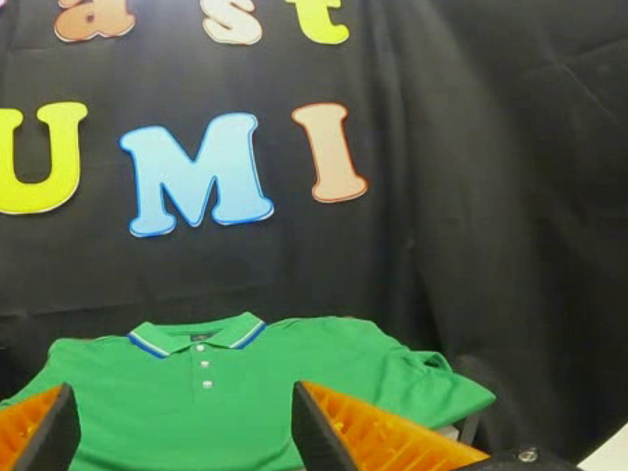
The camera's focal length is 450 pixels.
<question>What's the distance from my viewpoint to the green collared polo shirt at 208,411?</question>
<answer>33.0 cm</answer>
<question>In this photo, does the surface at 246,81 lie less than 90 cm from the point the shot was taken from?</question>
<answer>No</answer>
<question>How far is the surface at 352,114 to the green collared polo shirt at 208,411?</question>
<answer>103.9 cm</answer>
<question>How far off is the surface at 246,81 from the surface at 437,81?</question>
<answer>51.0 cm</answer>
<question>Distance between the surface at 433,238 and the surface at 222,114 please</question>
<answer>64.4 cm</answer>
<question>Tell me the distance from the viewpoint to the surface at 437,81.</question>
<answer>108.8 cm</answer>
